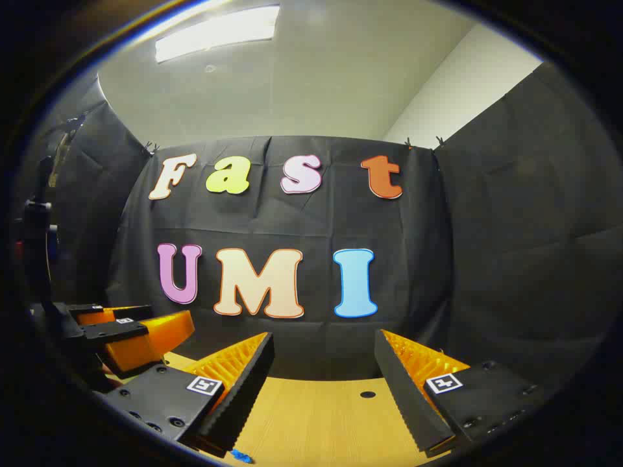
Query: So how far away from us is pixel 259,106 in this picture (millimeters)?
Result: about 1896 millimetres
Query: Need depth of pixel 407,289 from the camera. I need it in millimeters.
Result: about 721 millimetres
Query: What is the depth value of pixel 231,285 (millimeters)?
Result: about 754 millimetres
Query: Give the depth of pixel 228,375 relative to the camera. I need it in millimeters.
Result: about 79 millimetres
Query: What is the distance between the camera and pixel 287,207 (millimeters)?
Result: about 873 millimetres
